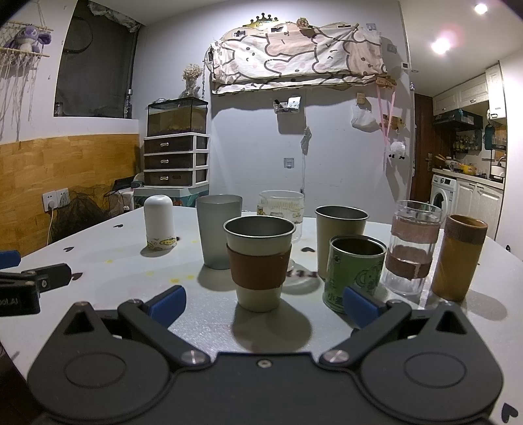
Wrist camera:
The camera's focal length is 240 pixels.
<question>On a slide of this picture viewed from its printed side, which way from the white cup at (x=271, y=241) is the metal cup at (x=356, y=257), right or left?</question>
<answer>right</answer>
<question>When the white cup at (x=271, y=241) and the metal cup at (x=356, y=257) are slid together sideways, which edge of the white cup at (x=271, y=241) makes contact, right or left?</question>
<answer>right</answer>
